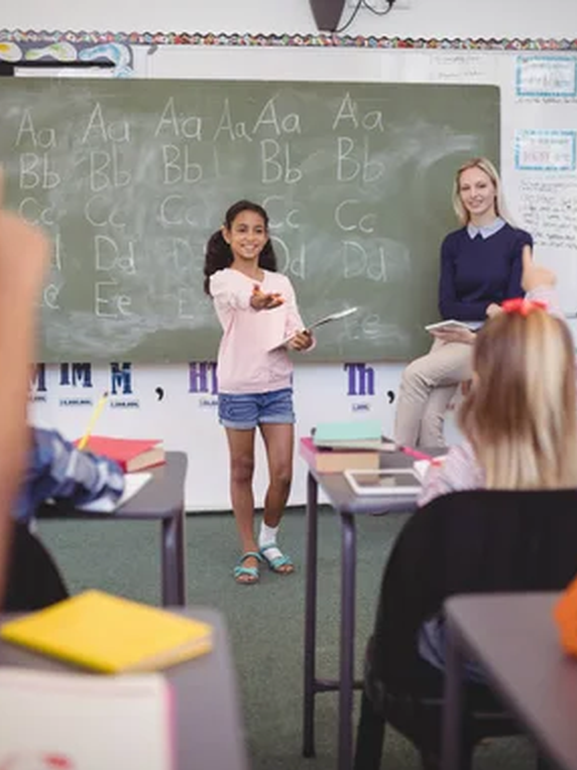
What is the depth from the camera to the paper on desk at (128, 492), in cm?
212.1
